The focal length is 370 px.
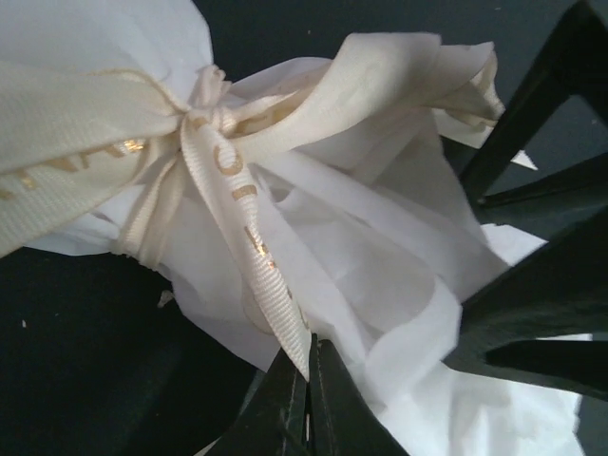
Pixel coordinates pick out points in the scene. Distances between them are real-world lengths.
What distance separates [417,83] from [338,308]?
0.280 ft

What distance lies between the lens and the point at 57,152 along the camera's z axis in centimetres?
8.7

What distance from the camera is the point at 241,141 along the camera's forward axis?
0.11 meters

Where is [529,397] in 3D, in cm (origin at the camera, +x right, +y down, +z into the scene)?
(8.4, 6.2, 13.7)

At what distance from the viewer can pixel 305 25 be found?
15.3cm

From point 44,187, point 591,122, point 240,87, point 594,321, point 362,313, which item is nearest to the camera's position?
point 594,321

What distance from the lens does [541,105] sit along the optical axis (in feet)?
0.38

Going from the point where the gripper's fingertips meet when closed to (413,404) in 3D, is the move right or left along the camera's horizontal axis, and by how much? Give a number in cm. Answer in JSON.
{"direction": "right", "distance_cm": 3.5}

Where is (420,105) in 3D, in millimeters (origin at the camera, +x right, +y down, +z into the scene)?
(45, -49, 144)

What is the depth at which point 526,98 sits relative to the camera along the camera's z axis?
116 millimetres

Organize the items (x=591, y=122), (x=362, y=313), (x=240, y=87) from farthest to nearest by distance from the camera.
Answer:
(x=591, y=122), (x=240, y=87), (x=362, y=313)

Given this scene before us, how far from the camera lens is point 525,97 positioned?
4.59 inches

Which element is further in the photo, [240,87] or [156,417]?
[240,87]

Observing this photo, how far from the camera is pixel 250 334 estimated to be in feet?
0.35

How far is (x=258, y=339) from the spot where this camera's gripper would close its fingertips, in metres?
0.02

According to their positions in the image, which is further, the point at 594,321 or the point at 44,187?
the point at 44,187

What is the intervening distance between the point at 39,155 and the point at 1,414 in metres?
0.06

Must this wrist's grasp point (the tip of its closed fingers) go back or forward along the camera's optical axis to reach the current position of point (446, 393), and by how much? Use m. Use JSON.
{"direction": "forward", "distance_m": 0.033}

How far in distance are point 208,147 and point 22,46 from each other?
6.0 centimetres

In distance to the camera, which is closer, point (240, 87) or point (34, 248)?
point (34, 248)

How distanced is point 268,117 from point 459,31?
13.1 cm

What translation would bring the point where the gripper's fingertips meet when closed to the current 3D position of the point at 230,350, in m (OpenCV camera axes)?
(-0.023, 0.003, 0.015)

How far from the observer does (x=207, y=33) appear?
0.13m

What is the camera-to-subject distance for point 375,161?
0.462ft

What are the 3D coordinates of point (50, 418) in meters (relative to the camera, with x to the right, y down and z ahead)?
(-0.065, 0.048, 0.094)

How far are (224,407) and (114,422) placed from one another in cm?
2.9

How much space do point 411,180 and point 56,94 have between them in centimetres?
11.6
